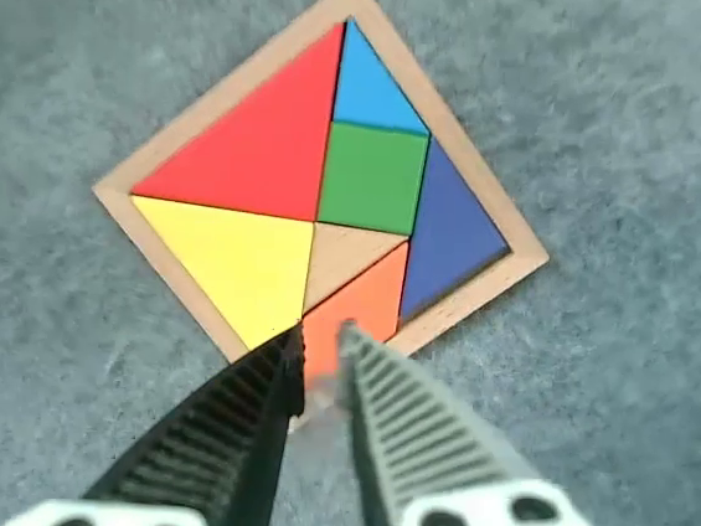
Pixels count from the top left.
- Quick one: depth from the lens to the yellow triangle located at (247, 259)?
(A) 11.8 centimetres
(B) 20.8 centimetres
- (B)
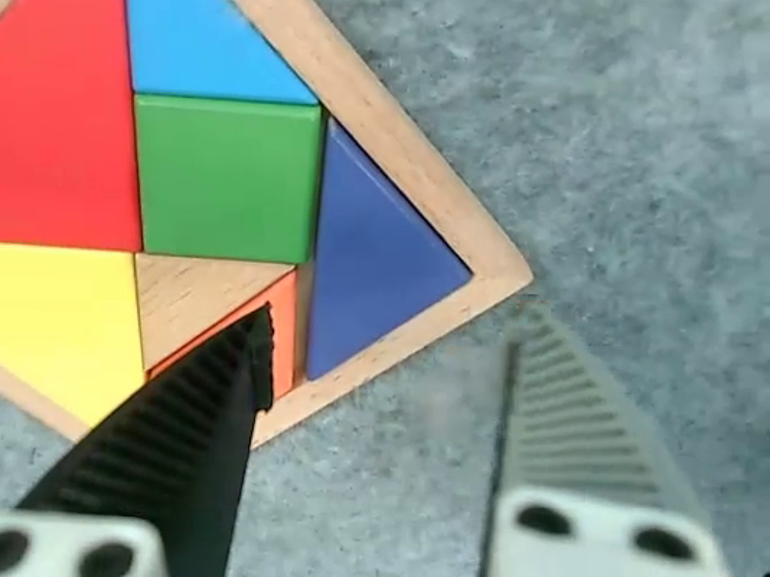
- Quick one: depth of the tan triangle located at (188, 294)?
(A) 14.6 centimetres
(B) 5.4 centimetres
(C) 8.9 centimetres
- (A)
